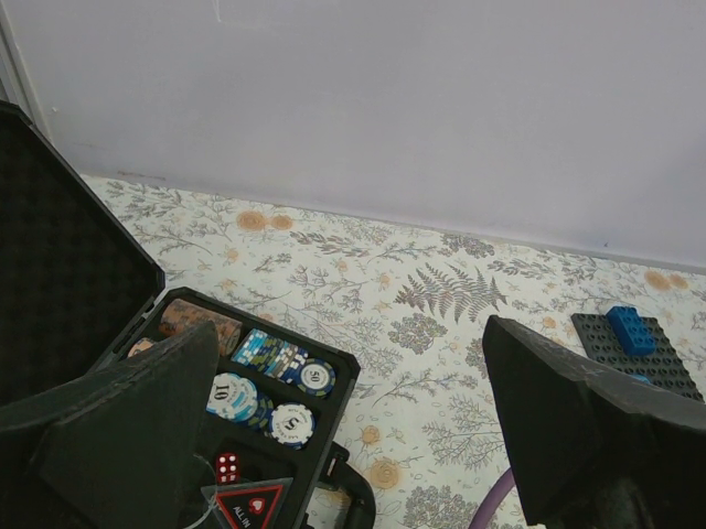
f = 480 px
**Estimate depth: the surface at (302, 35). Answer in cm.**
50.9 cm.

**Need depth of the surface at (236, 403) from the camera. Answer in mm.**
409 mm.

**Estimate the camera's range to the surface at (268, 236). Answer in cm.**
62.7 cm.

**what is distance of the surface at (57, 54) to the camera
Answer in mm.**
526 mm.

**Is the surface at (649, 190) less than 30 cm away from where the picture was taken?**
Nope.

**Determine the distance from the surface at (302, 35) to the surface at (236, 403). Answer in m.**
0.382 m.

